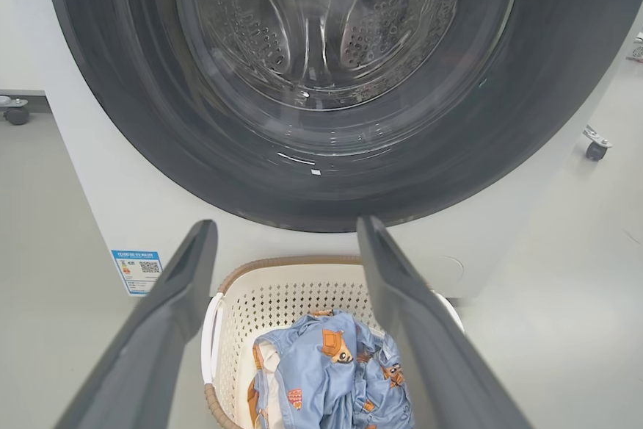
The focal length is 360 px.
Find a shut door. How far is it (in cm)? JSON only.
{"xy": [105, 56], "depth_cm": 31.5}
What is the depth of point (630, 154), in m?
1.041
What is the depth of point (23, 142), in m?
0.942
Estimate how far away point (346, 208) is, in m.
0.414
